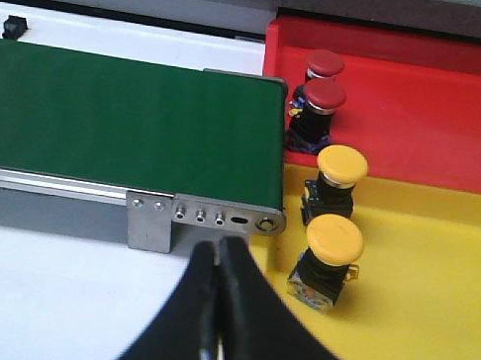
[request] Any idea how wide the red button at (326, 62) is? Give it in meters.
[reply] 0.035 m
[request] The red tray at (438, 112) is how far from the camera? Give it in meters.
[reply] 0.545 m
[request] How much is the width of the yellow button at (335, 239)? Give it in meters.
[reply] 0.036 m
[request] Say the depth of the yellow tray at (435, 316). Give it in meters.
[reply] 0.366 m
[request] Next, the distance between the yellow tray at (435, 316) and the red button at (326, 62). Give it in meters.
[reply] 0.234 m
